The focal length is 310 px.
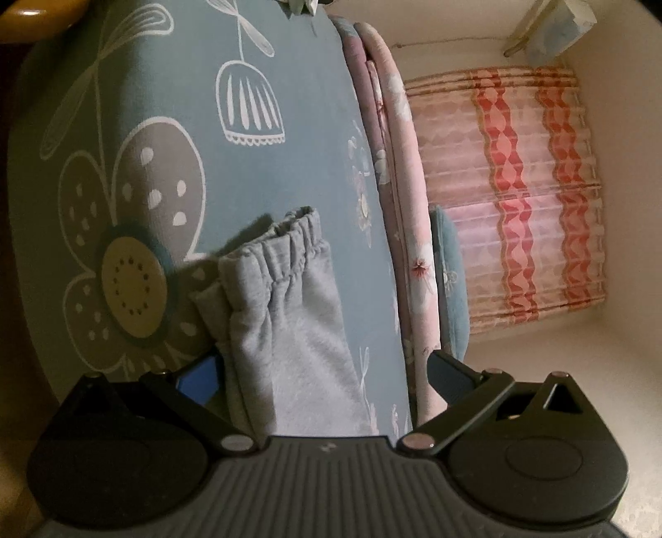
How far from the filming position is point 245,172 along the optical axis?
0.178 metres

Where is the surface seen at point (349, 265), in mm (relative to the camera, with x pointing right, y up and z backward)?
(28, 19, -396)

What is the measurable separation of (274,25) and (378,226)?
64.4cm

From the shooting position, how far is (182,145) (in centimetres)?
12.7

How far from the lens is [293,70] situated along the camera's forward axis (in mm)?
283

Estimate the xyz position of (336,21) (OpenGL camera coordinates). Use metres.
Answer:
(0.036, 1.018, -0.894)

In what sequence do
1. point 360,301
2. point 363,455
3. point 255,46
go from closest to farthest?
point 363,455 < point 255,46 < point 360,301

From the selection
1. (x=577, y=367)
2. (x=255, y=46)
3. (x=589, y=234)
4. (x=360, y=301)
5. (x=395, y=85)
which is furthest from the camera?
(x=589, y=234)

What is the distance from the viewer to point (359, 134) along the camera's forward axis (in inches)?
29.85

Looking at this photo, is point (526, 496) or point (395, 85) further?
point (395, 85)

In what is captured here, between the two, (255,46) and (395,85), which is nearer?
(255,46)

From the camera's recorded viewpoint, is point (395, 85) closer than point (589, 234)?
Yes

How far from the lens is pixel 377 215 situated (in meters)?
0.885

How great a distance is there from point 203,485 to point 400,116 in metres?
1.160

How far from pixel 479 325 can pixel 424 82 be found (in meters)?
2.228

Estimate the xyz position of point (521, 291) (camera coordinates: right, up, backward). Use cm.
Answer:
(179.6, -11.2, -245.4)

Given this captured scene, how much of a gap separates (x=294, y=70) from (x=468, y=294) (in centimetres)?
269.6

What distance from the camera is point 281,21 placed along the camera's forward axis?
262mm

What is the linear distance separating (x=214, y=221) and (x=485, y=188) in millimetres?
2679

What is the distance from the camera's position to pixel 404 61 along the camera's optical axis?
84.40 inches

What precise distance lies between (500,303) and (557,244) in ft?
2.627

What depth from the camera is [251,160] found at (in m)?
0.185

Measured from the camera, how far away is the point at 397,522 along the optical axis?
0.127 feet
